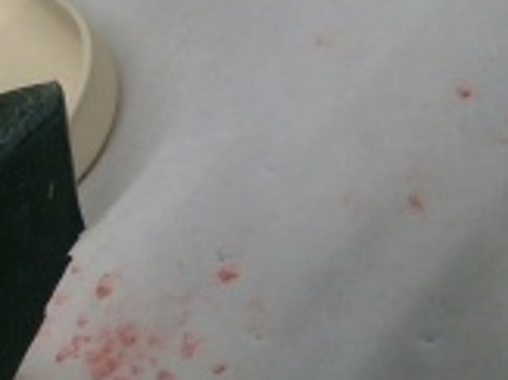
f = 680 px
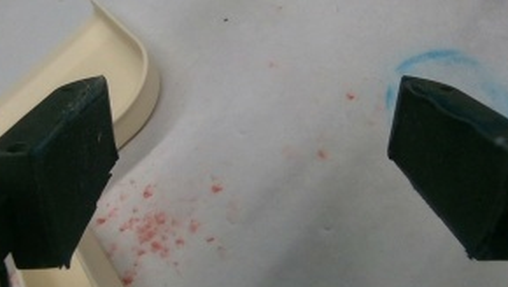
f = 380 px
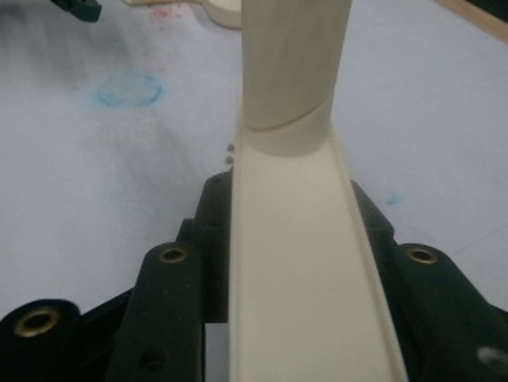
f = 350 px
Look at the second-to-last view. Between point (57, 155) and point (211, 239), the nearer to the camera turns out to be point (57, 155).
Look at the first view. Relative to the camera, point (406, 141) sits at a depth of 15 centimeters.
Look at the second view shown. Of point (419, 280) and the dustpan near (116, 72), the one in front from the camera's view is point (419, 280).
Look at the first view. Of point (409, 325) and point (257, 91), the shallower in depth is point (409, 325).
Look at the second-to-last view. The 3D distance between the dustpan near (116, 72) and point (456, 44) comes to 17 centimeters.
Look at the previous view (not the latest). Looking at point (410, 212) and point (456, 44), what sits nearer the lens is point (410, 212).
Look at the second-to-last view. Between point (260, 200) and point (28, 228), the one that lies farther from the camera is point (260, 200).
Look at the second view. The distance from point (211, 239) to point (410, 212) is 7 centimeters.
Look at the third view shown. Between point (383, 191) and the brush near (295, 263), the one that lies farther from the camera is point (383, 191).
